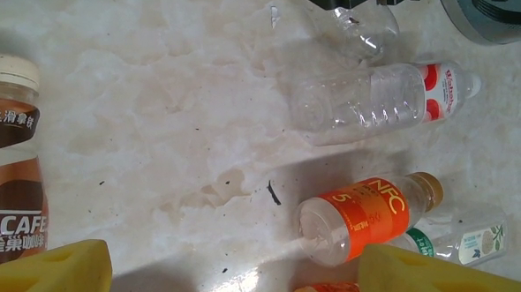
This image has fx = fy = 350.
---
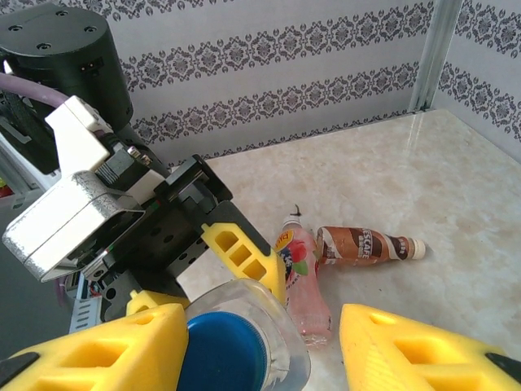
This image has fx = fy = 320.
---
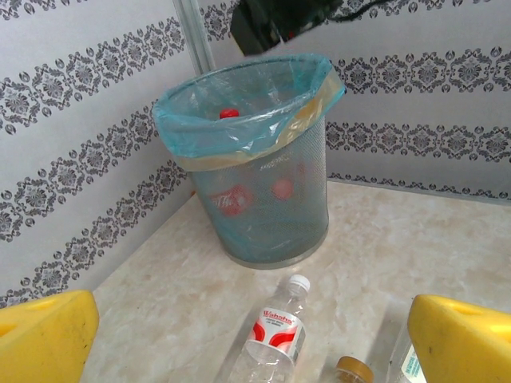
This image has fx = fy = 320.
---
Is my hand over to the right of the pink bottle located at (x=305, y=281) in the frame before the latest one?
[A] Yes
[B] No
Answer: [B]
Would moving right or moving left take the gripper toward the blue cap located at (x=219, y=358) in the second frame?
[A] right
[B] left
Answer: [B]
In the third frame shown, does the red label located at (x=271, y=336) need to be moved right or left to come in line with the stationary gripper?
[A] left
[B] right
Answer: [A]
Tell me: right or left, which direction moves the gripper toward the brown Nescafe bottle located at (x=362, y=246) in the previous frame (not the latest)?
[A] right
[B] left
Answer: [A]
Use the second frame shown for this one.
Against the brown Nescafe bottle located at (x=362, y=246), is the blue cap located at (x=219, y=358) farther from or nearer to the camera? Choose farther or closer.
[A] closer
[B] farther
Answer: [A]
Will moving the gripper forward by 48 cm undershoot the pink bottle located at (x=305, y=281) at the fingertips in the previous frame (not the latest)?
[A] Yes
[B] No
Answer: [B]
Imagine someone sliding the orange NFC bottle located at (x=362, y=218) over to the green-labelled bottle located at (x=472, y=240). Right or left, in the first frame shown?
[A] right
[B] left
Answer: [A]
